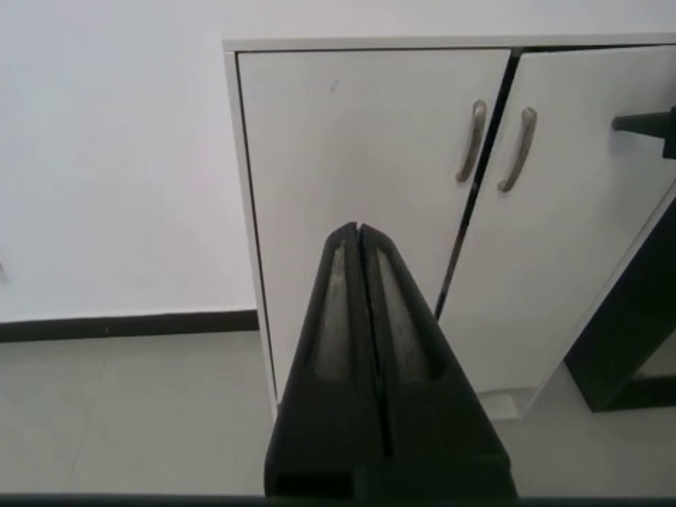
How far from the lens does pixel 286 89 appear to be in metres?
0.39

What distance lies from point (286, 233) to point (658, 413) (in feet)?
2.99

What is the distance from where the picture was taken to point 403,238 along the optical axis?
537mm

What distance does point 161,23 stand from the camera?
598 millimetres

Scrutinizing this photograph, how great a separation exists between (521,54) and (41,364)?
104.0cm

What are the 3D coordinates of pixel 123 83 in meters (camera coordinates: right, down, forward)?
(-0.302, -0.238, 0.643)

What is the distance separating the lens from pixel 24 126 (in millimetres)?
670

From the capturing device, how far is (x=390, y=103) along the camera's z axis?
41.4cm

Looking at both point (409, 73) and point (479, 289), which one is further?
point (479, 289)

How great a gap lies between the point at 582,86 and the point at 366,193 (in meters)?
0.22

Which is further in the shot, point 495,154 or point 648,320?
point 648,320

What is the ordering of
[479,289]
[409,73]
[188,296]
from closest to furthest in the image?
[409,73] → [479,289] → [188,296]

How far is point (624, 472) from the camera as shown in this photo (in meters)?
0.88

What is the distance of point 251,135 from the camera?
41.2cm

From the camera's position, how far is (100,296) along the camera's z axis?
92.4 centimetres

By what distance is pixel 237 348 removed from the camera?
100.3cm

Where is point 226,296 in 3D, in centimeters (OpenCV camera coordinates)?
(-23.5, 8.9, 96.2)

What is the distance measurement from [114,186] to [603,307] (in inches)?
35.15

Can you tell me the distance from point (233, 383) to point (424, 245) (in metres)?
0.58

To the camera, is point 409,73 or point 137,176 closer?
point 409,73

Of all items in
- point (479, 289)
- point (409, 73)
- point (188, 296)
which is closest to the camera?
point (409, 73)

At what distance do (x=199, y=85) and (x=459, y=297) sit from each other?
469 mm

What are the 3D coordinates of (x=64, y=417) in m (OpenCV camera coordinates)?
(-0.537, 0.321, 0.883)
